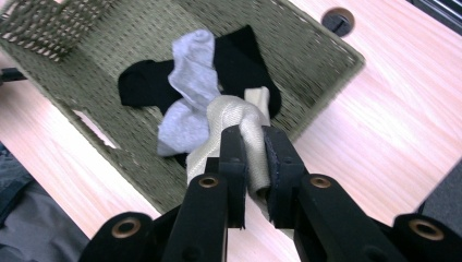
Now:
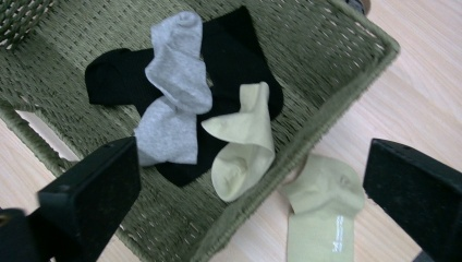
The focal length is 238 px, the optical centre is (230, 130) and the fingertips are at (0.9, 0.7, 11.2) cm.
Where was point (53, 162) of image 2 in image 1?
[103, 147]
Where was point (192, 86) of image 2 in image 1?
[205, 90]
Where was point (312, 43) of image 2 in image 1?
[303, 55]
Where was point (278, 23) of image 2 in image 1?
[276, 39]
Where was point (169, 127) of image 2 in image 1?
[187, 123]
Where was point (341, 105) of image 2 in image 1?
[321, 103]
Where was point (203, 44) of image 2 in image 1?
[215, 56]
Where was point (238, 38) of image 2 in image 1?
[243, 51]
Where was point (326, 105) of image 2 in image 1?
[315, 105]
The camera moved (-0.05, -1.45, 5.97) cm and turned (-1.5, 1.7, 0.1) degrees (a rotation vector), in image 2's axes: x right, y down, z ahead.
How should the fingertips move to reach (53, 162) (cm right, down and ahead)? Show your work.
In image 1: (103, 147)
Lens distortion: small
Corrected for the turn = (103, 147) rotated by (1.5, -1.7, -0.1) degrees = (94, 141)
Shift in x = 94 - 53 = 41 px
Pixels from centre = 94 - 230 = -136 px
Depth = (focal length * move right - pixels from centre * move ahead) / shift = (238 * (-0.05) - (-136) * 5.97) / 41 = (-11.9 - (-811.92)) / 41 = 800.02 / 41 = 19.5 cm
Right of the camera ~ -14.7 cm
Down from the camera ~ 2.6 cm
Offset = (right, down, depth) - fingertips = (-14.7, 2.6, 19.5) - (0.9, 0.7, 11.2) = (-15.6, 1.9, 8.3) cm
If I closed now, would that point be between the fingertips? no
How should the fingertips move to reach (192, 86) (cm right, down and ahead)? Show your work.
In image 1: (205, 90)
Lens distortion: small
Corrected for the turn = (205, 90) rotated by (1.5, -1.7, -0.1) degrees = (198, 83)
Shift in x = 198 - 192 = 6 px, too small to triangulate
Depth ~ 28.4 cm
Right of the camera = (x - centre x) * depth / focal length = (192 - 230) * 28.4 / 238 = -4.5 cm
Down from the camera = (y - centre y) * depth / focal length = (86 - 130) * 28.4 / 238 = -5.3 cm
Offset = (right, down, depth) - fingertips = (-4.5, -5.3, 28.4) - (0.9, 0.7, 11.2) = (-5.4, -6.0, 17.2) cm
If I closed now, would that point be between the fingertips? no
